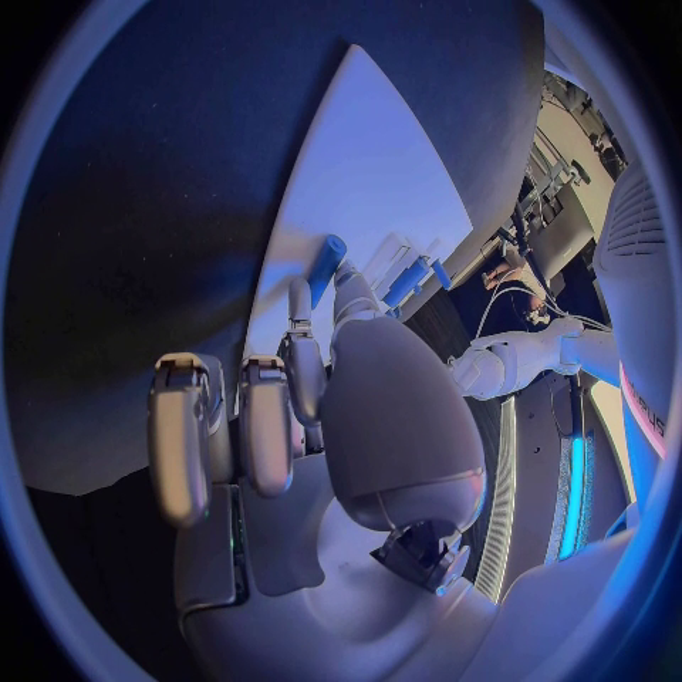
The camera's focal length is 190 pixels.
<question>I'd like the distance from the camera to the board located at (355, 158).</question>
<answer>7.9 cm.</answer>
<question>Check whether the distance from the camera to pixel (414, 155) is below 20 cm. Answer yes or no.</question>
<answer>Yes.</answer>
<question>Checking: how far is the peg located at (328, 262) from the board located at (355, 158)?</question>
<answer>5.1 cm.</answer>
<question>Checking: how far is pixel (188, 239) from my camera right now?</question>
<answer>6.4 cm.</answer>
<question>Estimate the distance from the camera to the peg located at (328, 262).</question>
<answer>11.4 cm.</answer>
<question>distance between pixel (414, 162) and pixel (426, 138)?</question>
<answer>1.6 cm.</answer>
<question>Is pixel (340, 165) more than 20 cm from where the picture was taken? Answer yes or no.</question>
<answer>No.</answer>
